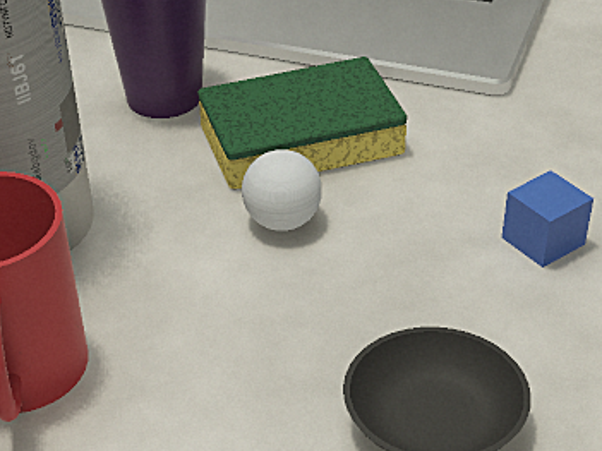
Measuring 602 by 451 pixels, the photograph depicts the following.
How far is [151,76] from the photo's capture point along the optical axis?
2.416ft

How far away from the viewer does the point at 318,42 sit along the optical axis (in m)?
0.800

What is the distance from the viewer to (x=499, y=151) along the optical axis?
727 mm

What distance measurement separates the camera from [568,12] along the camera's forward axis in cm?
84.5

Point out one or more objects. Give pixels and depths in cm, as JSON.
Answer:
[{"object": "bowl", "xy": [436, 395], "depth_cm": 57.4}, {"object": "cube", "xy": [546, 218], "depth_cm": 63.1}]

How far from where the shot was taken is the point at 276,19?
0.823 meters

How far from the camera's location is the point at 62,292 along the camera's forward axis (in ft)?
1.815

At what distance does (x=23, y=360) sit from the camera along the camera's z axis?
0.554 meters

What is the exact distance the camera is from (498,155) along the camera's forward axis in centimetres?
72.4
